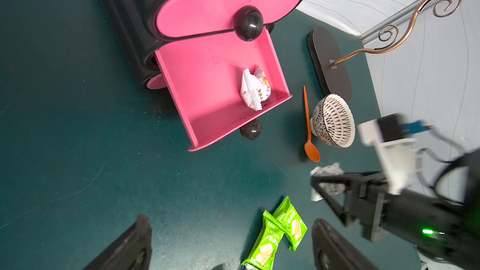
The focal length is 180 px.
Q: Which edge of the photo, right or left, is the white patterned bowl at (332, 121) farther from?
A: Left.
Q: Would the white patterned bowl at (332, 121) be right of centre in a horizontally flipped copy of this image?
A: No.
